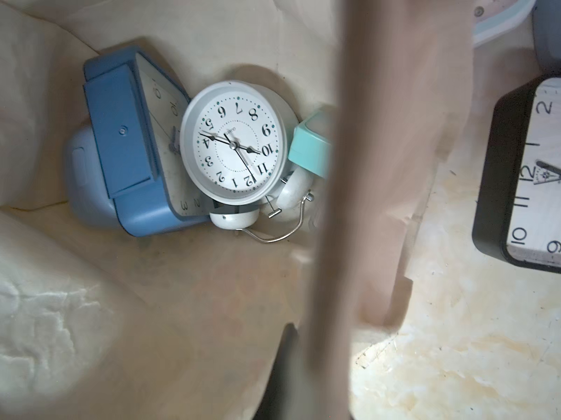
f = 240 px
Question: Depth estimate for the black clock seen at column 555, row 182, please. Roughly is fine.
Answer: approximately 18 cm

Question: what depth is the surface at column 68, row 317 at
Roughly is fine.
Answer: approximately 16 cm

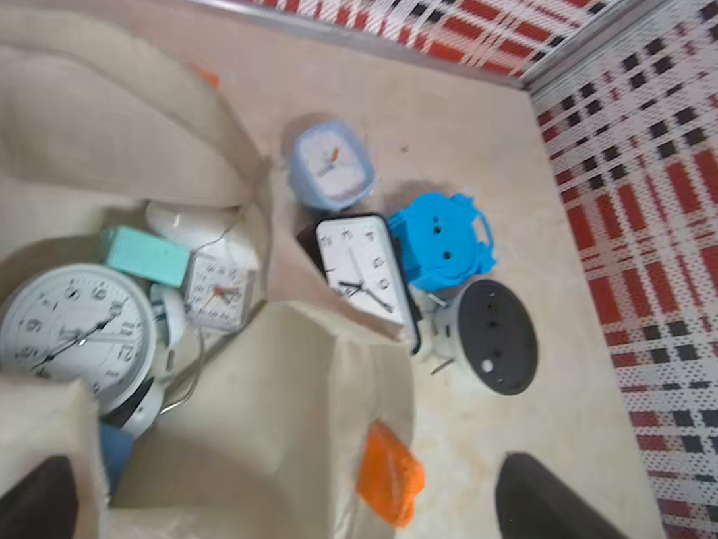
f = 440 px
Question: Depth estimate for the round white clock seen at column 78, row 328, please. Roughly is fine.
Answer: approximately 30 cm

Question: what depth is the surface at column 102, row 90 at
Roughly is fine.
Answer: approximately 21 cm

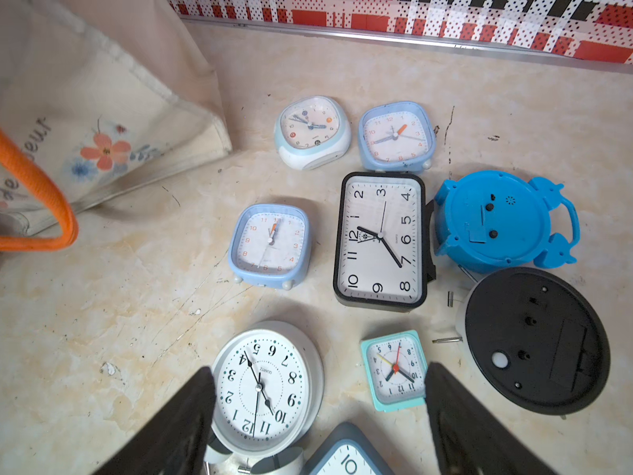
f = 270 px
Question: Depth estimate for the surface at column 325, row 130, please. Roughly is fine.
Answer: approximately 37 cm

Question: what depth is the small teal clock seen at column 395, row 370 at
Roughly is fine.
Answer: approximately 27 cm

